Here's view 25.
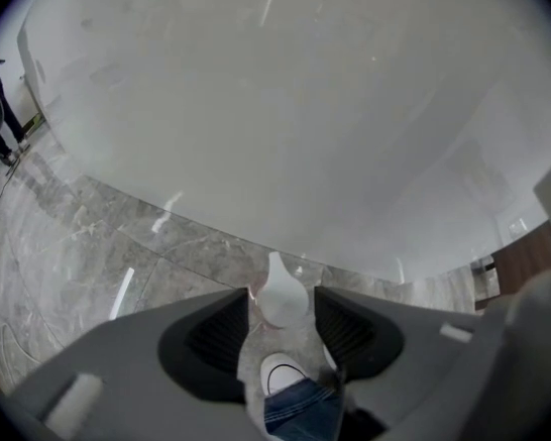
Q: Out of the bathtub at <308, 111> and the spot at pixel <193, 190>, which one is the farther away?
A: Probably the spot at pixel <193, 190>.
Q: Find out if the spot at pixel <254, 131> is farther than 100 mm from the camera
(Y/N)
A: Y
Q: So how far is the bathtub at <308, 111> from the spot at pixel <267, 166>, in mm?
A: ~112 mm
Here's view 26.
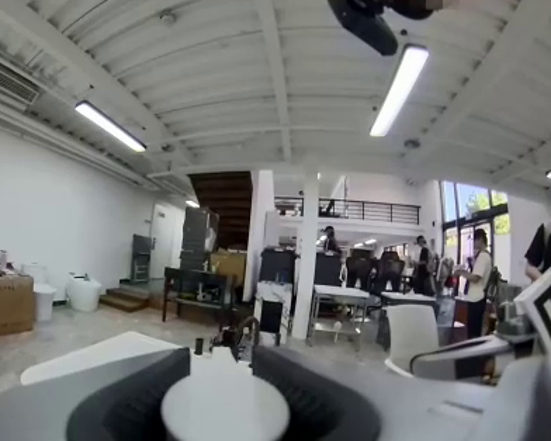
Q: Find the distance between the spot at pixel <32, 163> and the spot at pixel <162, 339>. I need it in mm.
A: It comes to 3104 mm.
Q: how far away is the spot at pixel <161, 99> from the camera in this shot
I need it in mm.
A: About 2147 mm from the camera.
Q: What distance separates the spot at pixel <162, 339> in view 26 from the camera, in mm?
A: The spot at pixel <162, 339> in view 26 sits about 2077 mm away.
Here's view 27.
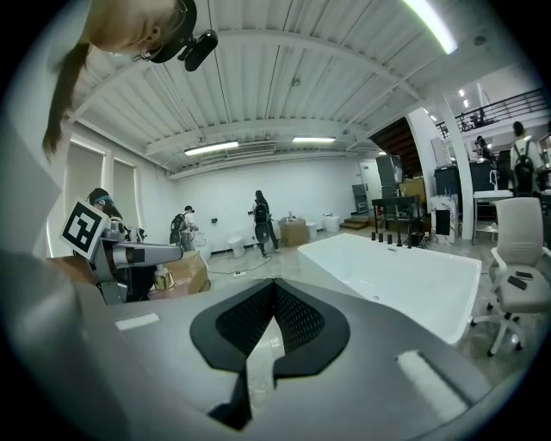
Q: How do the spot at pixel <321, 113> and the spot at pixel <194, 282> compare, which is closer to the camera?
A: The spot at pixel <194, 282>, by the look of it.
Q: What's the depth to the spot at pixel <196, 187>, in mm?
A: 3556 mm from the camera.
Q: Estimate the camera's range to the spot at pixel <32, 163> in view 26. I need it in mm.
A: It's about 1704 mm away.
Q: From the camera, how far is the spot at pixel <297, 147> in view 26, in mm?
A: Roughly 3450 mm from the viewpoint.
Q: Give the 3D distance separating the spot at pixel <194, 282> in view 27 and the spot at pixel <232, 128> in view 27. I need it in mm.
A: It comes to 2646 mm.
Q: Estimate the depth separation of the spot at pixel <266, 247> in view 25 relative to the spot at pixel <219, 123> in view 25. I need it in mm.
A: Roughly 172 mm farther from the camera.
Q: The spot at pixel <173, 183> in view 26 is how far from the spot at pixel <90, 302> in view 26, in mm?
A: That's roughly 3041 mm.
